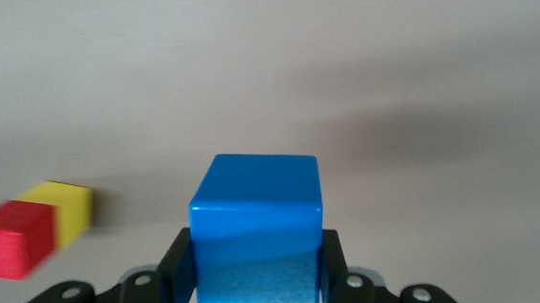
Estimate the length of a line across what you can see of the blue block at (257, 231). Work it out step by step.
True size ≈ 4.9 cm
Opposite edges: (190, 231), (321, 231)
Size in the image = 321 - 190 = 131 px
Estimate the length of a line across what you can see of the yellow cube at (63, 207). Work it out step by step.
True size ≈ 6.9 cm
Opposite edges: (42, 183), (84, 231)
Size in the image = sqrt((84 - 42)^2 + (231 - 183)^2) = 64 px
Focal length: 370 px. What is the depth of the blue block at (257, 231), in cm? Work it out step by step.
Depth = focal length * true size / size in the image = 370 * 4.9 / 131 = 13.8 cm
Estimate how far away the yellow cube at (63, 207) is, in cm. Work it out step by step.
Depth = focal length * true size / size in the image = 370 * 6.9 / 64 = 39.9 cm
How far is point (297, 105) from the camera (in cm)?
36.6
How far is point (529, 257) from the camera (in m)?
0.382
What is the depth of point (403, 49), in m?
0.346
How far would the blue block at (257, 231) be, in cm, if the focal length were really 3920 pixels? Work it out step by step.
Depth = focal length * true size / size in the image = 3920 * 4.9 / 131 = 146.6 cm
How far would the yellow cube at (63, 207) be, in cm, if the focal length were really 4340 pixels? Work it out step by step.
Depth = focal length * true size / size in the image = 4340 * 6.9 / 64 = 467.9 cm
